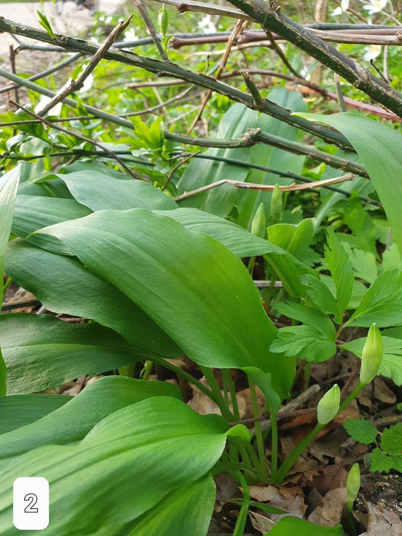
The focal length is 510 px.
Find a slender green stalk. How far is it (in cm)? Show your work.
Location: (257, 433)
Edges: (248, 376), (264, 481)
Size in the image = √((264 - 248)² + (481 - 376)²) = 106 px
Physical size ≈ 6.1 cm
Distance from the camera = focal length × physical size / size in the image = 510 × 6.1 / 106 = 29.3 cm
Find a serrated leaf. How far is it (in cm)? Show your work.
Location: (339, 273)
Edges: (332, 231), (341, 321)
Size in the image = √((341 - 332)² + (321 - 231)²) = 90 px
Physical size ≈ 4.9 cm
Distance from the camera = focal length × physical size / size in the image = 510 × 4.9 / 90 = 27.8 cm
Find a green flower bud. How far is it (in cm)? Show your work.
Location: (371, 354)
Edges: (366, 383), (376, 324)
Size in the image = √((376 - 366)² + (383 - 324)²) = 60 px
Physical size ≈ 2.7 cm
Distance from the camera = focal length × physical size / size in the image = 510 × 2.7 / 60 = 22.9 cm
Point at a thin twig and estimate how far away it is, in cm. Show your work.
Location: (267, 186)
Edges: (174, 198), (353, 177)
Size in the image = √((353 - 174)² + (198 - 177)²) = 180 px
Physical size ≈ 14.2 cm
Distance from the camera = focal length × physical size / size in the image = 510 × 14.2 / 180 = 40.2 cm
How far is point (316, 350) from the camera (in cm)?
25.7
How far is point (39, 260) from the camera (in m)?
0.306
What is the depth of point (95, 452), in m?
0.189
